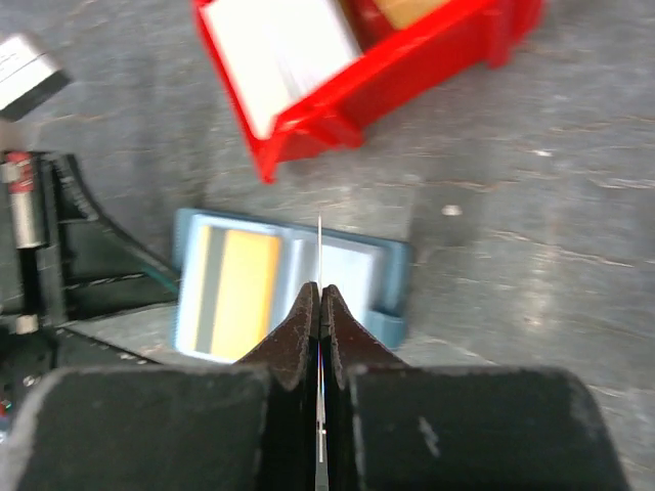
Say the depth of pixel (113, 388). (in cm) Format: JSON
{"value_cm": 3}

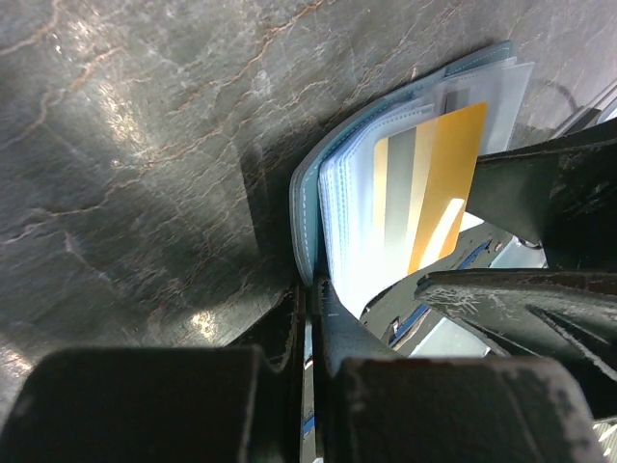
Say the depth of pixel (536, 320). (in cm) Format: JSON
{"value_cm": 13}

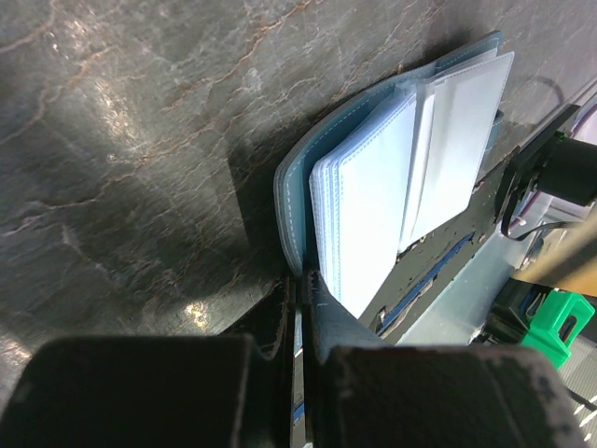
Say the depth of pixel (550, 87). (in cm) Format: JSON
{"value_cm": 33}

